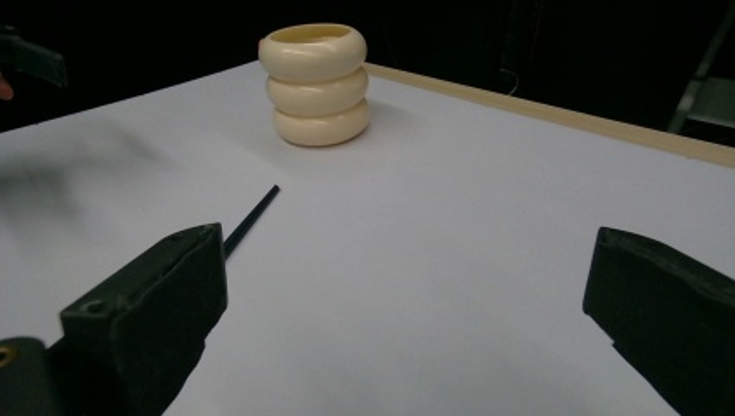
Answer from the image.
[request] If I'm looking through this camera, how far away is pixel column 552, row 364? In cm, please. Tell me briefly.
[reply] 18.1 centimeters.
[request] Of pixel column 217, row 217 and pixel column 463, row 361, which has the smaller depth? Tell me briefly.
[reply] Closer: pixel column 463, row 361
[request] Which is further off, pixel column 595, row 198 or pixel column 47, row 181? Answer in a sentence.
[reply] Pixel column 47, row 181 lies farther out.
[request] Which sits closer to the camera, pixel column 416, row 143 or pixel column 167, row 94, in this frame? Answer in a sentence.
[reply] Pixel column 416, row 143 is in front.
